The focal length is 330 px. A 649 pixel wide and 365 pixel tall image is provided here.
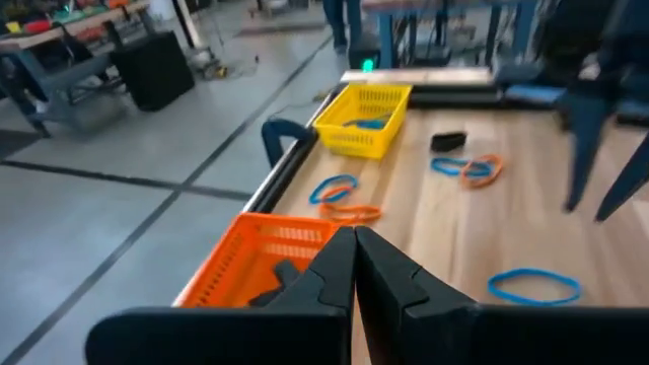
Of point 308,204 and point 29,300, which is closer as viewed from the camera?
point 308,204

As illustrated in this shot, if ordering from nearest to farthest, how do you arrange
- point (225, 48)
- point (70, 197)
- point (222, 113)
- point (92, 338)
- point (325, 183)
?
point (92, 338)
point (325, 183)
point (70, 197)
point (222, 113)
point (225, 48)

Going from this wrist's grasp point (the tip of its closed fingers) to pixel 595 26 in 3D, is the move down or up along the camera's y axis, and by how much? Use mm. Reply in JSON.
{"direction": "up", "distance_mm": 125}

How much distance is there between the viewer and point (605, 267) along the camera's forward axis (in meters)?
0.303

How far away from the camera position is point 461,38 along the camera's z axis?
284.6 cm

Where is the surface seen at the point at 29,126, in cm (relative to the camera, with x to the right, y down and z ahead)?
(-302.3, -60.1, 331.2)

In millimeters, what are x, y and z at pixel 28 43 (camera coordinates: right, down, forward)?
(-2160, -1031, 2363)

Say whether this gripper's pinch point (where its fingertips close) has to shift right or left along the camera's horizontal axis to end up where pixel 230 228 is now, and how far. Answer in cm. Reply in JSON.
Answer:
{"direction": "left", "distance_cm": 11.0}

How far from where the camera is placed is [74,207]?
2069mm

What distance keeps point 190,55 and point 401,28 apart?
2790 mm

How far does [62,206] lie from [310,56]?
8.857 ft

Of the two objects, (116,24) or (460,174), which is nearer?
(460,174)

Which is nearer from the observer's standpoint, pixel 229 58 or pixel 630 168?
pixel 630 168

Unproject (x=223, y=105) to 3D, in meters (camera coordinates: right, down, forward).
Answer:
(-0.937, -0.721, 2.984)

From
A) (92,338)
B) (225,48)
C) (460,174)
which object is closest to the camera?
(92,338)

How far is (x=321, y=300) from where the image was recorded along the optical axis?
0.194ft

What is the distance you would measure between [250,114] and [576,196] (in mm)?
2730

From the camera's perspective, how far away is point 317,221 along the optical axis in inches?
12.93

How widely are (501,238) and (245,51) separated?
174.26 inches

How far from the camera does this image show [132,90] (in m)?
3.079

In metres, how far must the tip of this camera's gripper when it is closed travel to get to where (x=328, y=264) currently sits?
0.035

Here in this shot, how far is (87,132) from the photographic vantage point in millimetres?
2989

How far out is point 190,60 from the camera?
3973mm

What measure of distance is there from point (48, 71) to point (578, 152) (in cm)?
360.3

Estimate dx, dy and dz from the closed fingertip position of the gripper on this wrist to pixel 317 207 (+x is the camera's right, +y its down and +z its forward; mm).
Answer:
(-21, 10, 321)

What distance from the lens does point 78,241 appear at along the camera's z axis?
1801mm

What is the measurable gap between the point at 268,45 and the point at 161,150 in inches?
95.00
